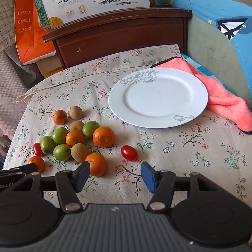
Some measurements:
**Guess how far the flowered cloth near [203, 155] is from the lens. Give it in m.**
0.183 metres

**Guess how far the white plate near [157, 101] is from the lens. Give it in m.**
0.266 metres

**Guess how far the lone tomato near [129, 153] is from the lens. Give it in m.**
0.196 metres

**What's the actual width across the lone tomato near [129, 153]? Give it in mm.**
27 millimetres

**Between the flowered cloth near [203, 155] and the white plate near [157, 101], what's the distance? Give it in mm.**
135 millimetres

